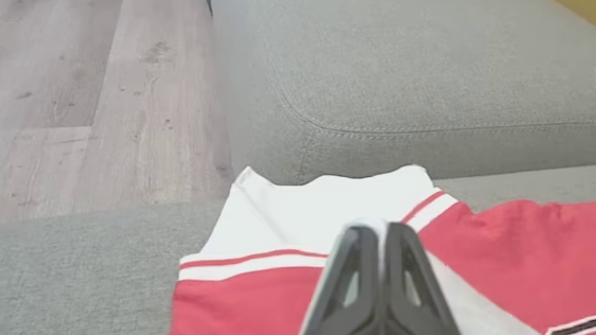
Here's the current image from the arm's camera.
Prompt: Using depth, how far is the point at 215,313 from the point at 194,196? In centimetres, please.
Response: 69.2

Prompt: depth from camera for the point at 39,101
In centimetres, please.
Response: 117.2

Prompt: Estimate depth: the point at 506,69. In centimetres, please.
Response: 55.6

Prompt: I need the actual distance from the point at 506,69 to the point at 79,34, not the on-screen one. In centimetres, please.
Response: 124.3

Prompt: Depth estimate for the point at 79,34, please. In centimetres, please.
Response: 147.7

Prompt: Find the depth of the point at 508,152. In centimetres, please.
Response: 49.9

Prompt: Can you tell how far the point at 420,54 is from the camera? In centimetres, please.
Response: 56.5

